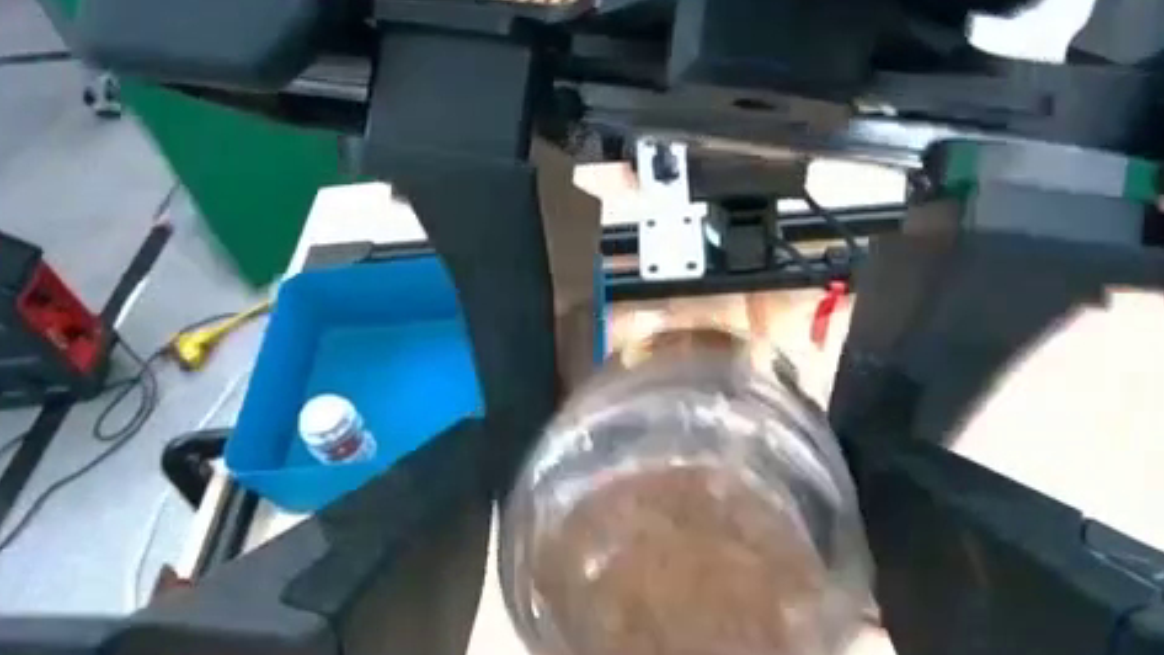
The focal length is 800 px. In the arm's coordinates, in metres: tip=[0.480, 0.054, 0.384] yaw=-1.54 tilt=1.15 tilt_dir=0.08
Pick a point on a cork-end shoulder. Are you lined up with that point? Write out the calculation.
Cork-end shoulder: at (542, 562)
Spot straight below the gripper: (673, 449)
Offset right in the image ≈ -0.016 m
Offset up in the image ≈ -0.023 m
Image right, in the arm's axes = (cos(yaw), sin(yaw)) = (cos(-1.54), sin(-1.54)) = (0.031, -1.000)
Image up, in the arm's axes = (-sin(yaw), cos(yaw)) = (1.000, 0.031)
Move = offset right × image right + offset up × image up = -0.016 × (0.031, -1.000) + (-0.023) × (1.000, 0.031) = (-0.023, 0.015) m
Goal = tip + move = (0.480, 0.054) + (-0.023, 0.015) = (0.457, 0.069) m
Length of the move = √((-0.023)² + 0.015²) = 0.027 m
Lined up (within 0.02 m)? 0.027 ≥ 0.02, so no
